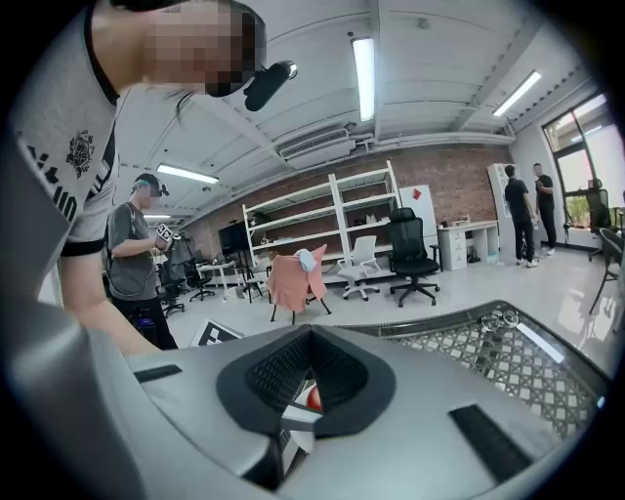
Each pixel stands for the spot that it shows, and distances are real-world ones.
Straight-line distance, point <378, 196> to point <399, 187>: 0.84 meters.
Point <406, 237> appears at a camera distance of 1.68 meters.
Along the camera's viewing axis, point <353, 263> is 2.15 meters out.
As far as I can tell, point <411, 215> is 1.65 meters from the camera.
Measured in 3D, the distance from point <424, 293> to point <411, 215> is 0.96 meters.
